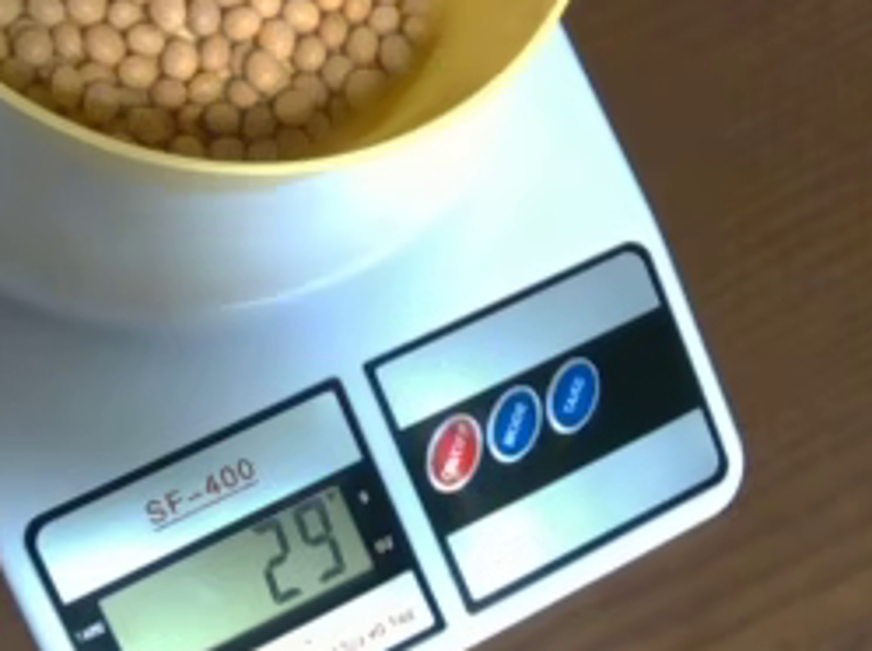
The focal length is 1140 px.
How wide does the display at [288, 554] measure?
Options: 1.8 cm | 3.3 cm
1.8 cm
Quick question, how long is the display at [288, 554]?
Options: 2.7 cm | 5.2 cm
5.2 cm
Estimate how far from the lens the white scale at [302, 481] is.
Options: 32.6 cm | 22.5 cm | 47.2 cm
22.5 cm
